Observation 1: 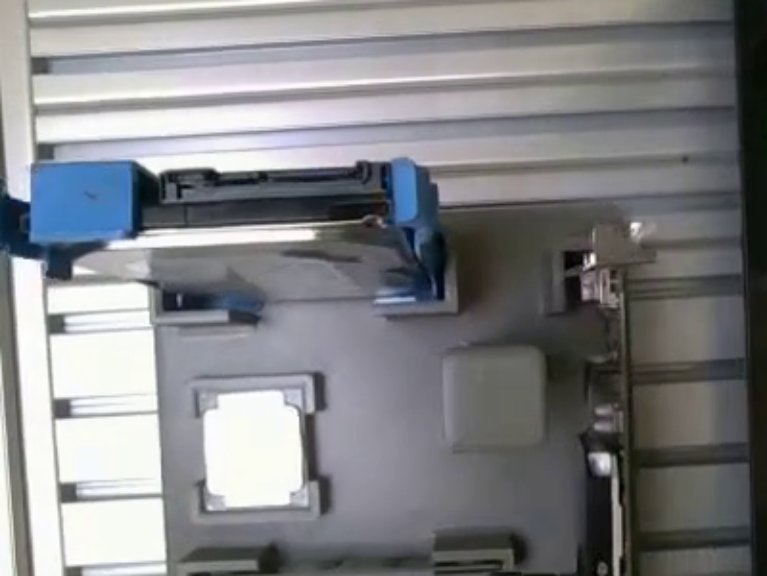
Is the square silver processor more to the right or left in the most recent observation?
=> Left.
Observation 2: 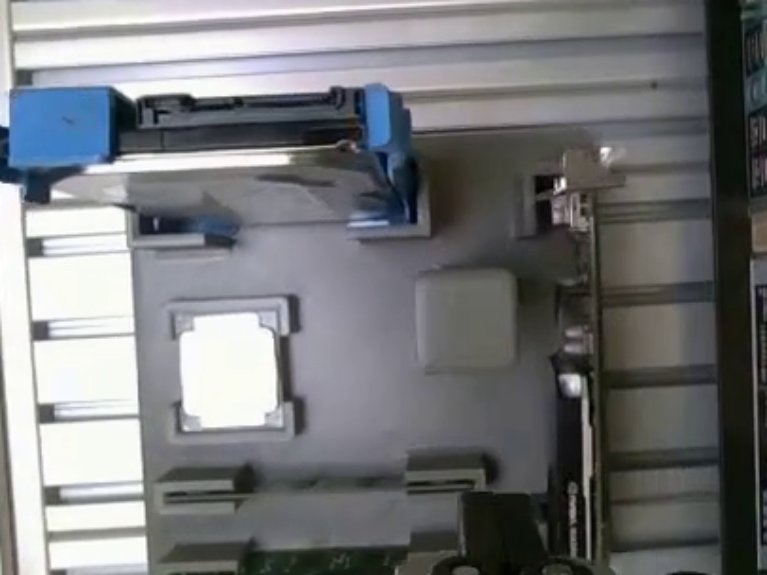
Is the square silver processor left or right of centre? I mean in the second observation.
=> Left.
